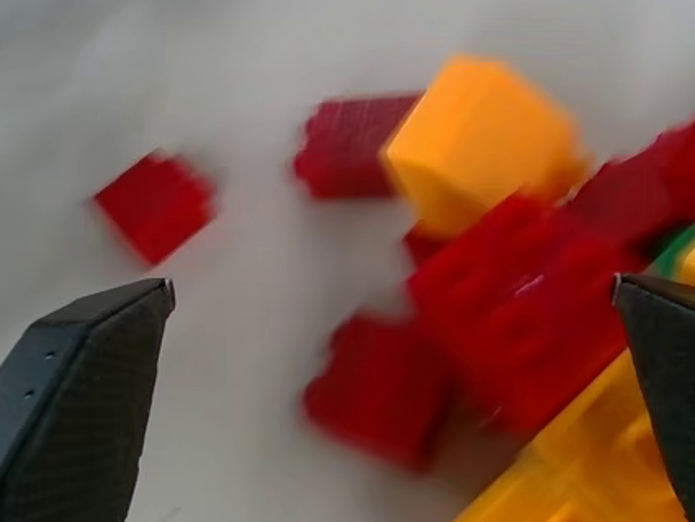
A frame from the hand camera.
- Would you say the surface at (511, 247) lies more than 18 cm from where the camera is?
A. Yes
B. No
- B.
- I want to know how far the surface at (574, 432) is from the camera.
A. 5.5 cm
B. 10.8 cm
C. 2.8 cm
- B.
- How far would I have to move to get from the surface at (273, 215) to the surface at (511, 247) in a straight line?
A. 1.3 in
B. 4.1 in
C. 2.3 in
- B.
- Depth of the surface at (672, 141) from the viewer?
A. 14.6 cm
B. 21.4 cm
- A.
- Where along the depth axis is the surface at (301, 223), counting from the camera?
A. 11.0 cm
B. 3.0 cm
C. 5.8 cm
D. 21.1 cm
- D.
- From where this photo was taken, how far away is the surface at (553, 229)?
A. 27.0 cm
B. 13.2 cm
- B.
